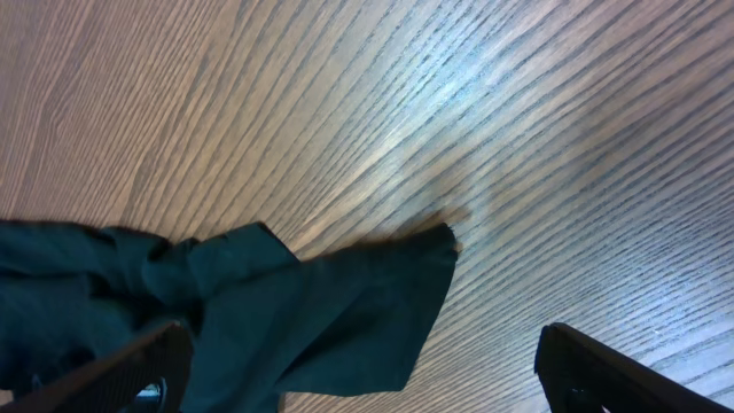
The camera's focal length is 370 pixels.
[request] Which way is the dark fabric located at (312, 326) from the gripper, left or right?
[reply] left
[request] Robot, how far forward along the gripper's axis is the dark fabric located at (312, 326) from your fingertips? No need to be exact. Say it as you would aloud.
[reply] eleven centimetres
